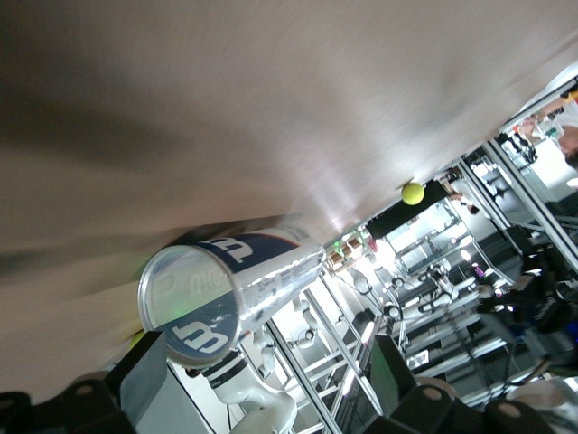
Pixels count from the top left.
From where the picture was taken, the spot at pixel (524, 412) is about 4 in away.
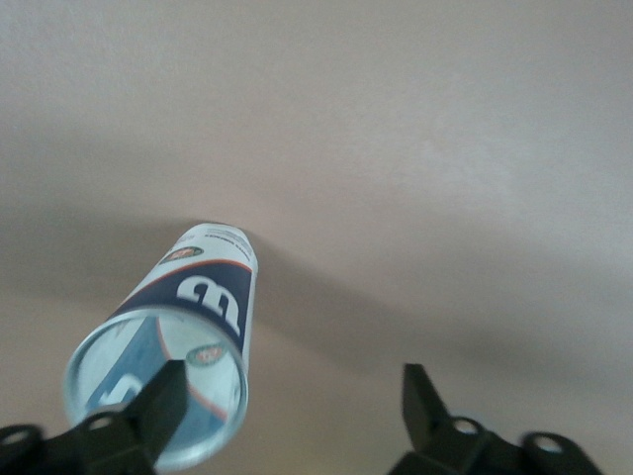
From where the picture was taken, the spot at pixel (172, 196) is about 13 in away.
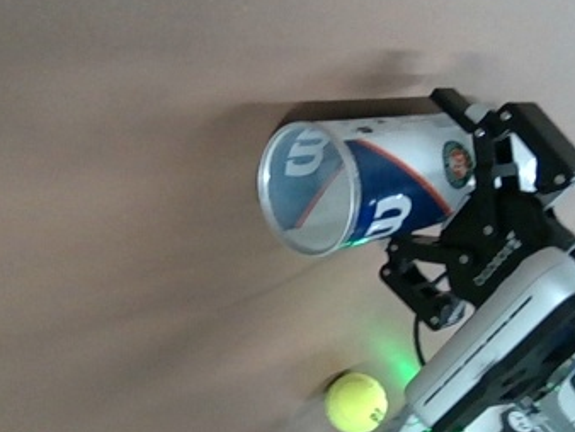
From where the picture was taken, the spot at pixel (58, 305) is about 14 in away.
